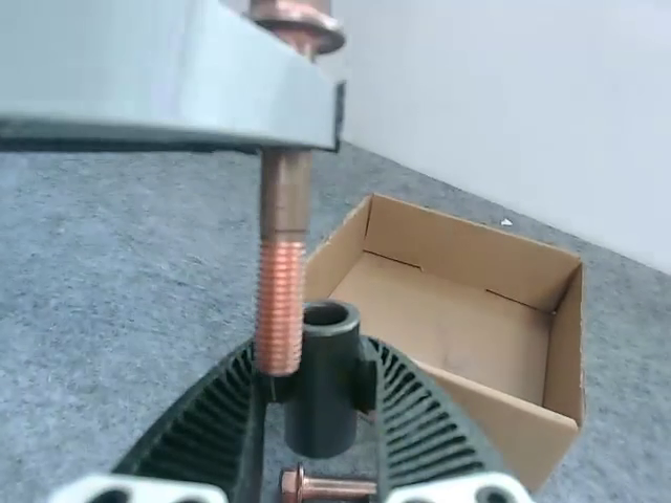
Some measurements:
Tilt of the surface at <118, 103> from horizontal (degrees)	70 degrees
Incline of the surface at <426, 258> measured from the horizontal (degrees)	89 degrees
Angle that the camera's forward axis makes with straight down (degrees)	56 degrees
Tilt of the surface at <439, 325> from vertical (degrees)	89 degrees
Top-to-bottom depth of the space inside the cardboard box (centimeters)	5 centimetres
